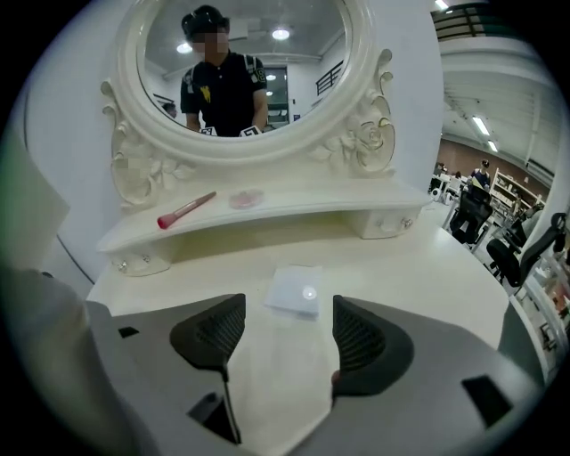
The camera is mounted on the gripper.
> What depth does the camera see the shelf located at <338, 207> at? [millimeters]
approx. 184 mm
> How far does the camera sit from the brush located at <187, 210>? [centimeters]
approx. 18.2 cm
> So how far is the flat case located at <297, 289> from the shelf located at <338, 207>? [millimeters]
approx. 130 mm
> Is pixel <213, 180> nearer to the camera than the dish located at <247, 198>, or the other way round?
the dish located at <247, 198>
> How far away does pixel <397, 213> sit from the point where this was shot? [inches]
approx. 8.4 in
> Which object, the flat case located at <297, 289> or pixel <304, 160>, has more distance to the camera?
pixel <304, 160>
